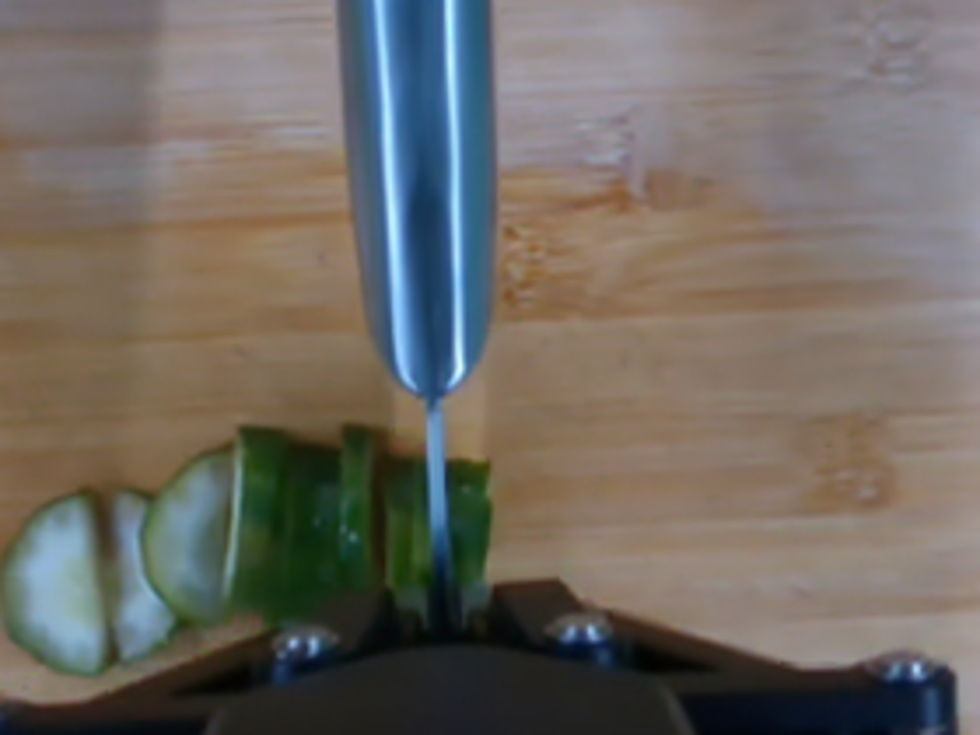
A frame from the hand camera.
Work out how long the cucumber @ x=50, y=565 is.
3.1cm.
